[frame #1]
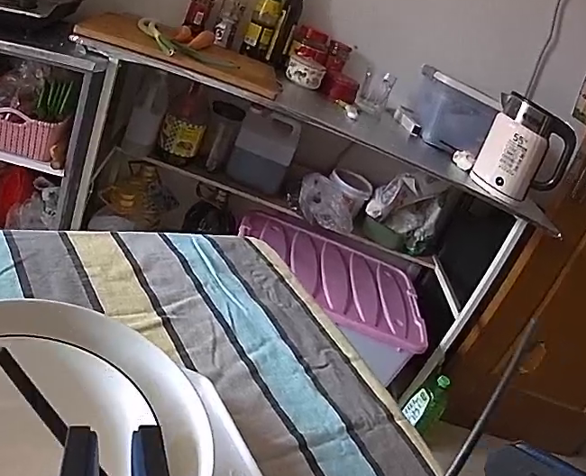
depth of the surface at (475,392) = 1.7m
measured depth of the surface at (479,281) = 1.4m
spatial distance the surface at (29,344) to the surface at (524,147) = 1.2m
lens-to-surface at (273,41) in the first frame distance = 1.5m
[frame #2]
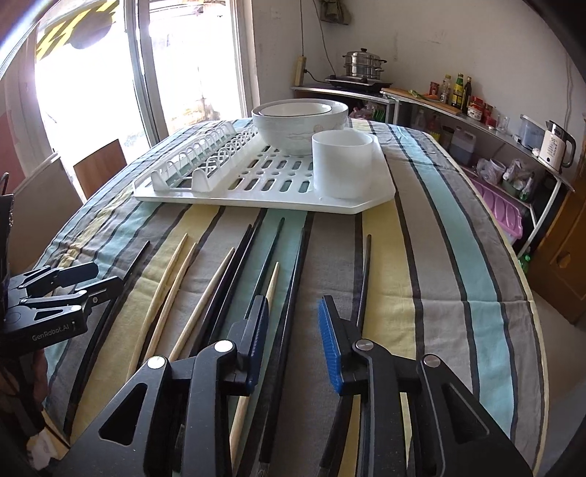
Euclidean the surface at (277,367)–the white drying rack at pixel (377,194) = 0.2m
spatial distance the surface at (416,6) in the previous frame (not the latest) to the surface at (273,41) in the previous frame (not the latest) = 0.4m
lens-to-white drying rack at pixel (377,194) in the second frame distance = 0.2m
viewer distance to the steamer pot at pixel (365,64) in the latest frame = 1.0m
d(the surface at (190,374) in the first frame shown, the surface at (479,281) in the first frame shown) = 1.2m
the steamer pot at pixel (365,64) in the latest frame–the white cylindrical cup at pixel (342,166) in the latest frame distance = 1.4m
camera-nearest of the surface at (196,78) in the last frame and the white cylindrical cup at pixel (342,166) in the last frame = the white cylindrical cup at pixel (342,166) in the last frame
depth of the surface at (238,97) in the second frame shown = 1.3m
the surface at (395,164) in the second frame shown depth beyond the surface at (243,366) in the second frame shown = 0.3m
